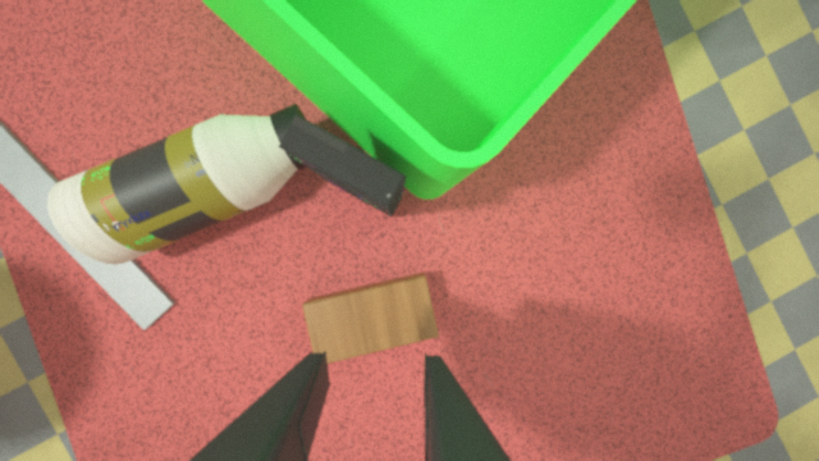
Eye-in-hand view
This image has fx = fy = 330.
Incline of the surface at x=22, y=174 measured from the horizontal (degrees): 0
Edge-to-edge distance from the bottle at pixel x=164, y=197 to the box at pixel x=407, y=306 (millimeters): 56
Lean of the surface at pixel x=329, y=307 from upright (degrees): 90
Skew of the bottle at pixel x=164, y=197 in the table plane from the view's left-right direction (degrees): 24
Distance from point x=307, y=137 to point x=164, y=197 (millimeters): 87
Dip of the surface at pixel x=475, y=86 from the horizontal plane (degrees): 0
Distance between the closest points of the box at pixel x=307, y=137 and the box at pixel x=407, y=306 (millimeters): 35
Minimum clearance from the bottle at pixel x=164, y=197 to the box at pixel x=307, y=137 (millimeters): 5
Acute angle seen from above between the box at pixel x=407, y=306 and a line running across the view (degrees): 13
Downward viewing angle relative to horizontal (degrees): 88
